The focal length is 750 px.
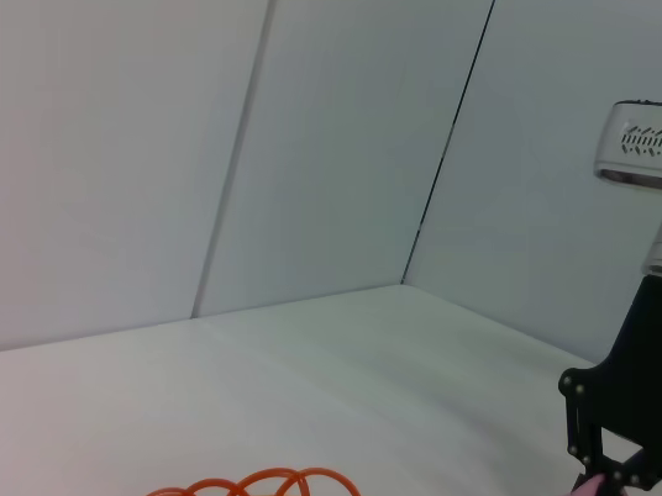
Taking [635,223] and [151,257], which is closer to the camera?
[151,257]

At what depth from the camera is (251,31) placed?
22.80 inches

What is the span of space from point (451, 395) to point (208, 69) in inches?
13.26

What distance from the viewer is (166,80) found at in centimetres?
53.2

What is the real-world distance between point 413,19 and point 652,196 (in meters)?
0.324

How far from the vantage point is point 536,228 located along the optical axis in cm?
88.3

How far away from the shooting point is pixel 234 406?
52.0 centimetres

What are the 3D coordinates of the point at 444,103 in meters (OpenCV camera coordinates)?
(0.132, -0.170, 0.878)

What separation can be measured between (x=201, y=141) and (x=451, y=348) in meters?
0.345

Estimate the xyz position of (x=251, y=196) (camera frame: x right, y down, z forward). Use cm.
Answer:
(-6.9, -4.5, 65.6)

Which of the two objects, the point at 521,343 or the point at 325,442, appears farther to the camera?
the point at 521,343

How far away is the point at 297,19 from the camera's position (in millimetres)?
615

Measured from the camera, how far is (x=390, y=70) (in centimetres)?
75.8

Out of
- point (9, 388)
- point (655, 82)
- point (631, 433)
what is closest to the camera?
point (631, 433)

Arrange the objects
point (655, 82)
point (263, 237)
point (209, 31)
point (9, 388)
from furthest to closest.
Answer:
point (655, 82) → point (263, 237) → point (209, 31) → point (9, 388)

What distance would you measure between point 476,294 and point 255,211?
370mm

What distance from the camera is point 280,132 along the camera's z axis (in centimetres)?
65.5

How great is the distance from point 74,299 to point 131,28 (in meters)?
0.193

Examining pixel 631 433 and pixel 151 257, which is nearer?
pixel 631 433

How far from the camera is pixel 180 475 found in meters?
0.424

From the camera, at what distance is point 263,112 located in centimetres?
62.8

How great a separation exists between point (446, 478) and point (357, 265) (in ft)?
1.248

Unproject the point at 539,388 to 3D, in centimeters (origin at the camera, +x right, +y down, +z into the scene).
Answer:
(20.2, 13.7, 73.0)
